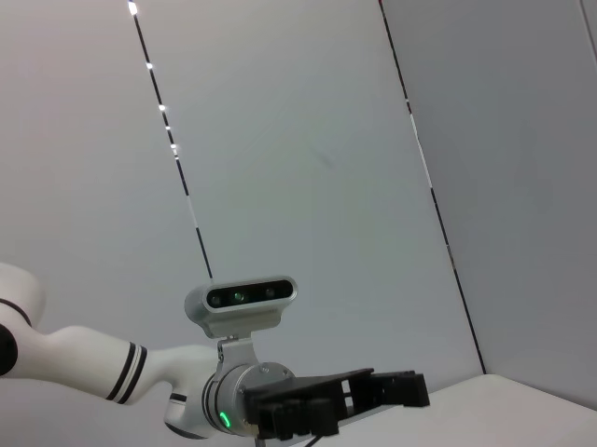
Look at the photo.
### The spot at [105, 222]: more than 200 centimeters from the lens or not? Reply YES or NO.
NO

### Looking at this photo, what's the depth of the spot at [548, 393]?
82.1 centimeters

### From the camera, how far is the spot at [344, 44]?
95.0 centimeters

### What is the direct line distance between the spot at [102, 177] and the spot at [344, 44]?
44.8 centimeters

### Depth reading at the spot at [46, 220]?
82.6 centimeters

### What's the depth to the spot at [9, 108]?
82.3 centimeters

